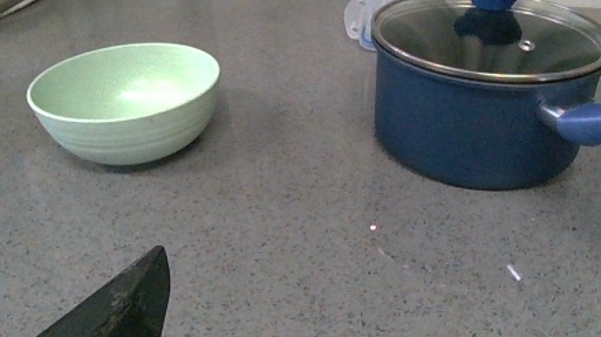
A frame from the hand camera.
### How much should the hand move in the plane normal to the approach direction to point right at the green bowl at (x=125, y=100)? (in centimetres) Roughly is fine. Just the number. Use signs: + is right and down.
(-19, 13)

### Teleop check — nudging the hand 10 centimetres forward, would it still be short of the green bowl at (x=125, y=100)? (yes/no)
yes

